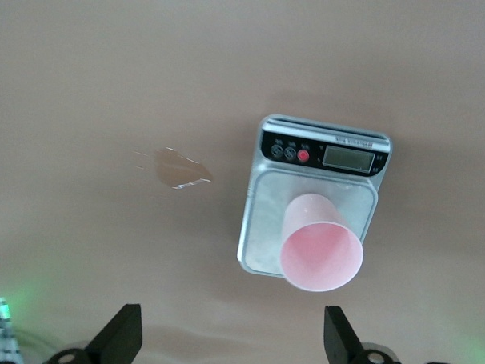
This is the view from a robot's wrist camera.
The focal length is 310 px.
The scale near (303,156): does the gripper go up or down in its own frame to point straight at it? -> up
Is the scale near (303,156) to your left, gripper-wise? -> no
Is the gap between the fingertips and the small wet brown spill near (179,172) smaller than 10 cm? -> no
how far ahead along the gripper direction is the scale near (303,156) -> approximately 18.8 cm
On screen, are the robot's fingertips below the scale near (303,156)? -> yes
